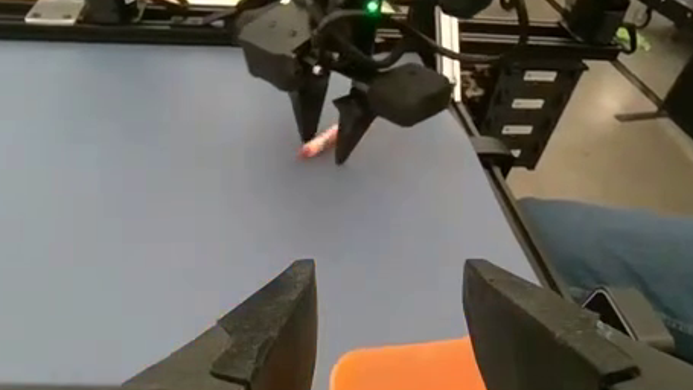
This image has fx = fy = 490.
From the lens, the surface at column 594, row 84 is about 2.391 m away.
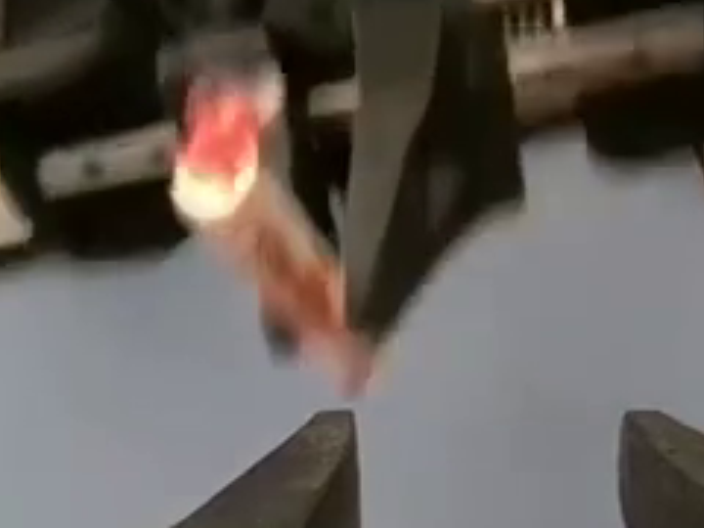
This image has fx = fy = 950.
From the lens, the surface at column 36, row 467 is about 0.477 m away.
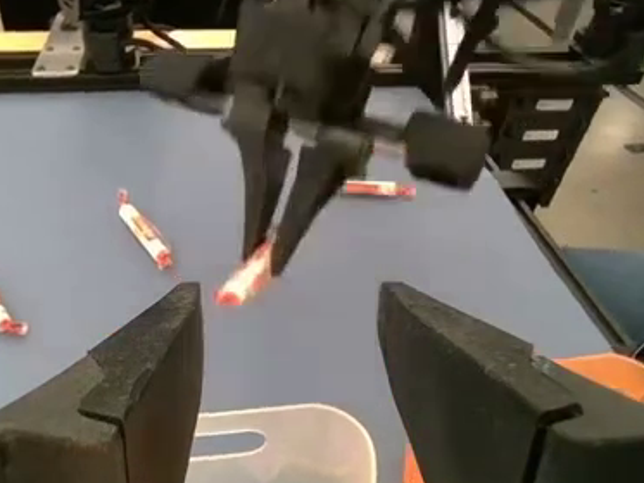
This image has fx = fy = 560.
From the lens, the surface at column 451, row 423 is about 0.083 m away.
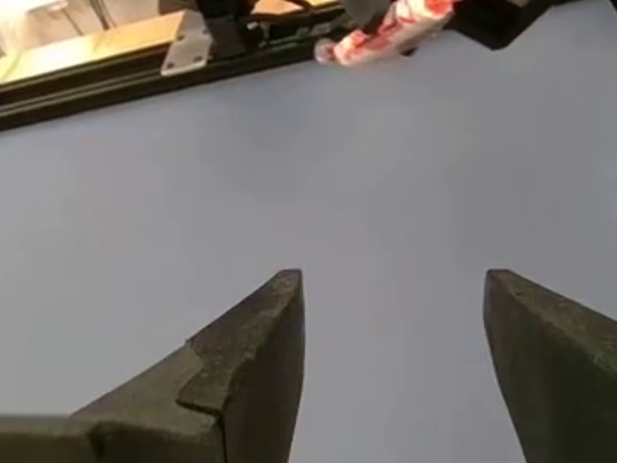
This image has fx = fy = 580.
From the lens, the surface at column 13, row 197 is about 0.574 m away.
